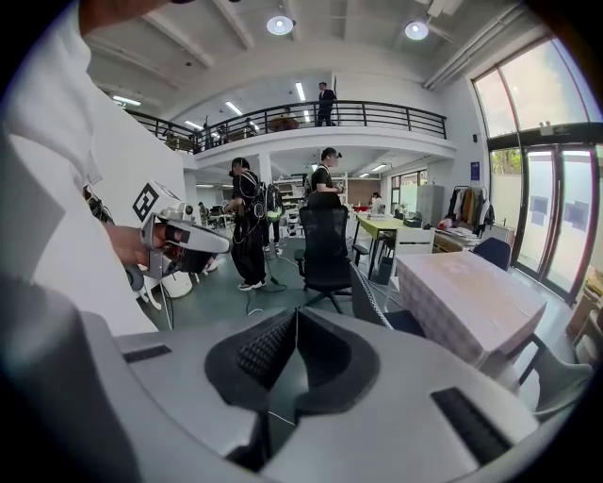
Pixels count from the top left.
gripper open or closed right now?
The jaws look nearly closed, with their tips together or almost touching at the far end.

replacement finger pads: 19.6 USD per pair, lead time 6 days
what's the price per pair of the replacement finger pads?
19.6 USD

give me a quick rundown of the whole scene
A wide fisheye view looks past dark gripper jaws into an open room with office chairs, tables and clothes on a rack. A few people in dark clothes are standing around, including one on the upper level behind a black railing. Tall glass doors are on the right, and part of another handheld device shows on the left.

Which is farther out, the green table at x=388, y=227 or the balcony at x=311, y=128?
the balcony

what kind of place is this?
It's a large, bright indoor workspace with white walls and a high ceiling.

